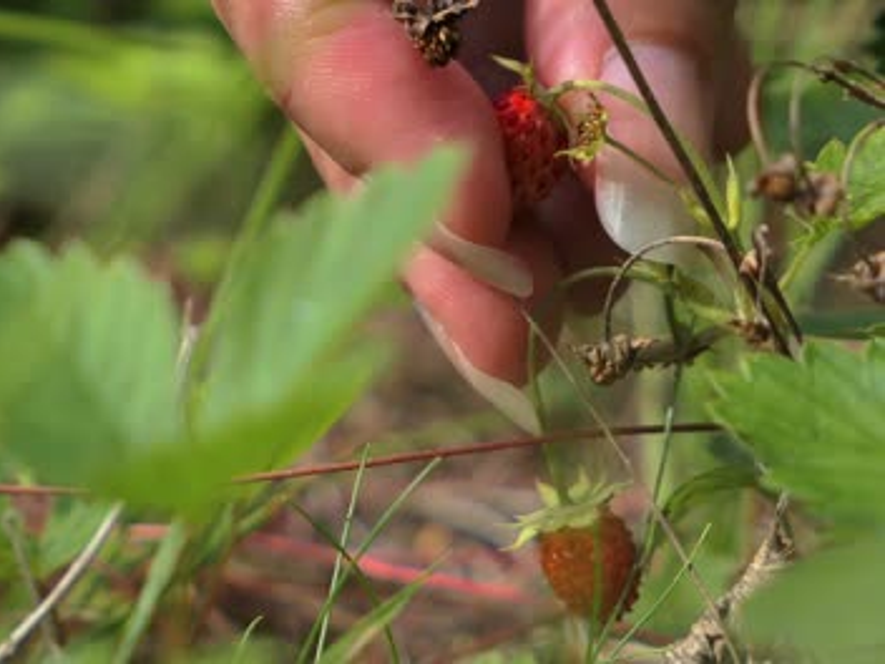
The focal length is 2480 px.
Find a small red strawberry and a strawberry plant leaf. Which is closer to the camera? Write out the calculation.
Small red strawberry: at (584, 549), depth ≈ 21.6 cm
Strawberry plant leaf: at (126, 338), depth ≈ 16.4 cm
Compare the depths: 16.4 < 21.6
Answer: strawberry plant leaf
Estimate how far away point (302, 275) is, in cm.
15.4
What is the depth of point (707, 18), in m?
0.24
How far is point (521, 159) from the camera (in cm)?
23.6
